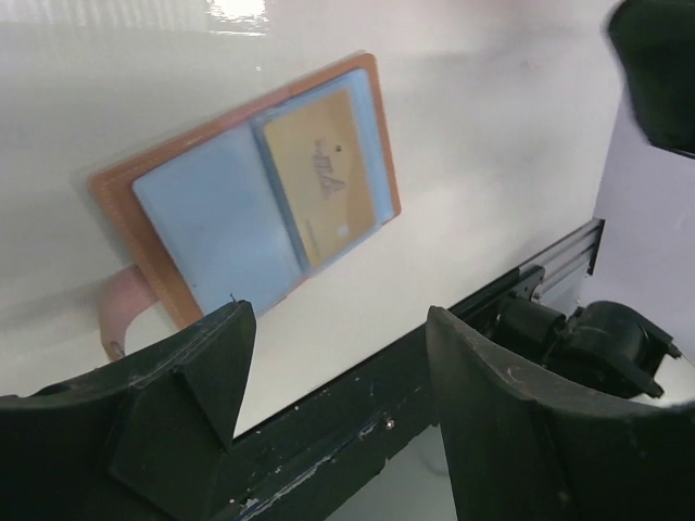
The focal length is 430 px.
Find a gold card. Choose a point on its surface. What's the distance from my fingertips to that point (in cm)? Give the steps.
Where the fingertips would meet: pixel (339, 310), depth ≈ 15.0 cm
Gold card: pixel (312, 141), depth ≈ 22.6 cm
Ahead = object depth − fingertip depth = 22.6 − 15.0 = 7.6 cm
Right of the fingertips ≈ -1.7 cm
Down from the fingertips ≈ -8.1 cm
Total distance = √(ahead² + right² + down²) = √(7.6² + (-1.7)² + (-8.1)²) = 11.2 cm
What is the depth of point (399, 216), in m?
0.30
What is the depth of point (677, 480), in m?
0.04
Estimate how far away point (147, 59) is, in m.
0.16
